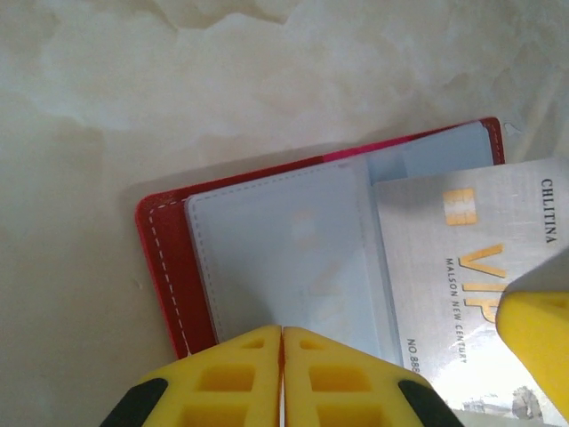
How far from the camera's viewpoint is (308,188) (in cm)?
10.6

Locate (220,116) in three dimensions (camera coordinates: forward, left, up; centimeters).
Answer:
(9.7, 1.6, 2.8)

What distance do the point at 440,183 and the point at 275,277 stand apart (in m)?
0.054

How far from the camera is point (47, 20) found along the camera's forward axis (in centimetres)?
7.6

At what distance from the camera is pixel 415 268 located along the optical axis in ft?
0.360

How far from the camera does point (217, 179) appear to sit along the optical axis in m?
0.096

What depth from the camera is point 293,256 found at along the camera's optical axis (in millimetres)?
103

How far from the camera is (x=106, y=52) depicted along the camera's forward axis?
8.2 cm

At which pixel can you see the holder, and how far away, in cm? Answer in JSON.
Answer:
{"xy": [164, 258], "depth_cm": 8.8}

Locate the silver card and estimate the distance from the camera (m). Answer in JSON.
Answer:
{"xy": [444, 267], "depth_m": 0.102}

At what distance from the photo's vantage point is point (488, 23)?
6.49 inches

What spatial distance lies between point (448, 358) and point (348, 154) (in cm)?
7.3

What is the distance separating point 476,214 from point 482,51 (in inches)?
4.42

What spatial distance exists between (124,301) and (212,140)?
0.047 meters

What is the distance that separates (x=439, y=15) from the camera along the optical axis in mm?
146

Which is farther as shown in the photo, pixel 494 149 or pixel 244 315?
pixel 494 149

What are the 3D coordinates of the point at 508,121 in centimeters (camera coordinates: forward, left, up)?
(17.4, -11.6, 4.8)

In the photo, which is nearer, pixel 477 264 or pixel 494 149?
pixel 477 264

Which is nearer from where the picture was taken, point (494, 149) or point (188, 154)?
point (188, 154)
